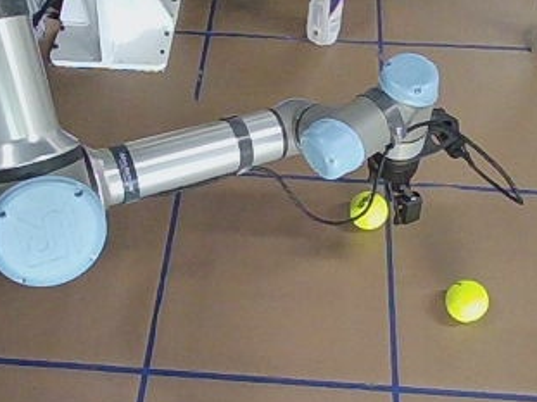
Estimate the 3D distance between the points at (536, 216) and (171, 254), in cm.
67.9
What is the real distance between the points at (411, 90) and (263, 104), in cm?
59.0
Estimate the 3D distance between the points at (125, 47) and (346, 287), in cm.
74.6
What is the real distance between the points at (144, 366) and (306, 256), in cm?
33.6
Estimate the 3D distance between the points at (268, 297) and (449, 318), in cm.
30.6
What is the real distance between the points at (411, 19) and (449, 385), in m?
0.875
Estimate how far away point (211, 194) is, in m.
1.222
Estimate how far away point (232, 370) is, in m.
1.023
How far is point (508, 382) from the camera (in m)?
1.012
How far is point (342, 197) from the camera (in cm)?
121.4
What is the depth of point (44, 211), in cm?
61.3
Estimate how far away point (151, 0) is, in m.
1.410
